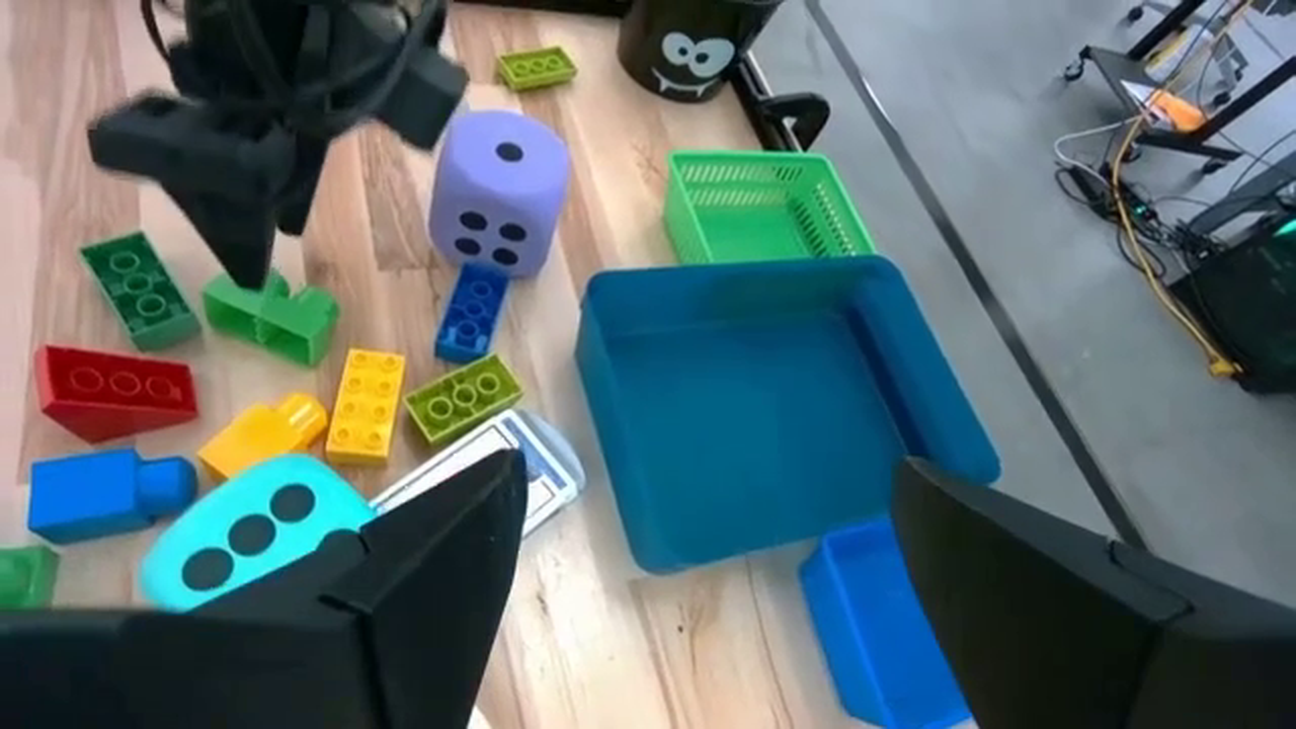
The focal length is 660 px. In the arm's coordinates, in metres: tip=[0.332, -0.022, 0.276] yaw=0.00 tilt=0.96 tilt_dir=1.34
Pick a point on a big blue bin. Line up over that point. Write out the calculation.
Big blue bin: at (760, 414)
Going straight down, the gripper lands at: (499, 682)
Error right in the image ≈ 0.166 m
Error up in the image ≈ 0.184 m
Image right, in the arm's axes = (cos(yaw), sin(yaw)) = (cos(0.00), sin(0.00)) = (1.000, 0.000)
Image up, in the arm's axes = (-sin(yaw), cos(yaw)) = (0.000, 1.000)
Move = error right × image right + error up × image up = 0.166 × (1.000, 0.000) + 0.184 × (0.000, 1.000) = (0.166, 0.184) m
New position = tip + move = (0.332, -0.022) + (0.166, 0.184) = (0.498, 0.162) m
Length of the move = √(0.166² + 0.184²) = 0.248 m
Already lined up (within 0.02 m)? 0.248 ≥ 0.02, so no
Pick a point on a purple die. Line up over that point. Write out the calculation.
Purple die: at (501, 187)
Going straight down, the gripper lands at: (499, 682)
Error right in the image ≈ -0.042 m
Error up in the image ≈ 0.260 m
Image right, in the arm's axes = (cos(yaw), sin(yaw)) = (cos(0.00), sin(0.00)) = (1.000, 0.000)
Image up, in the arm's axes = (-sin(yaw), cos(yaw)) = (0.000, 1.000)
Move = error right × image right + error up × image up = -0.042 × (1.000, 0.000) + 0.260 × (0.000, 1.000) = (-0.042, 0.260) m
New position = tip + move = (0.332, -0.022) + (-0.042, 0.260) = (0.290, 0.238) m
Length of the move = √((-0.042)² + 0.260²) = 0.263 m
Already lined up (within 0.02 m)? 0.263 ≥ 0.02, so no
